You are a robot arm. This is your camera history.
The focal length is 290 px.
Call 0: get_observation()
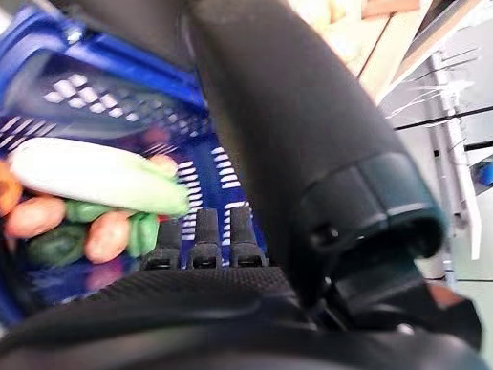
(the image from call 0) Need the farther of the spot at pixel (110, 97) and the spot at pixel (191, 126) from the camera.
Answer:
The spot at pixel (191, 126)
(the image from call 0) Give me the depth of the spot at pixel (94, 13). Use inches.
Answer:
22.1 inches
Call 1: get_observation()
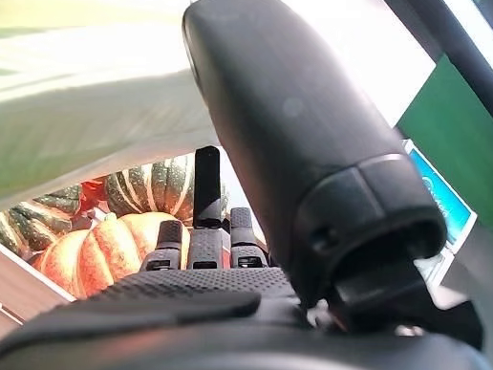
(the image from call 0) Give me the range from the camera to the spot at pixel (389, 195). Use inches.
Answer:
2.1 inches
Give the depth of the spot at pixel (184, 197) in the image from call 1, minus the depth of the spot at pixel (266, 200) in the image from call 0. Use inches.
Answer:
15.5 inches
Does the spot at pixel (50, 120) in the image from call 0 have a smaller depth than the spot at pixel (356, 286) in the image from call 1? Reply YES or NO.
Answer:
NO
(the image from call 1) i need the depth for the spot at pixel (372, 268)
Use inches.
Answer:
2.2 inches
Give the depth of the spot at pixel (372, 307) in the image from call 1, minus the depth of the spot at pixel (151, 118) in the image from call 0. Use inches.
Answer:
-15.1 inches
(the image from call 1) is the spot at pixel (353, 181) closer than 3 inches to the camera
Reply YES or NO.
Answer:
YES
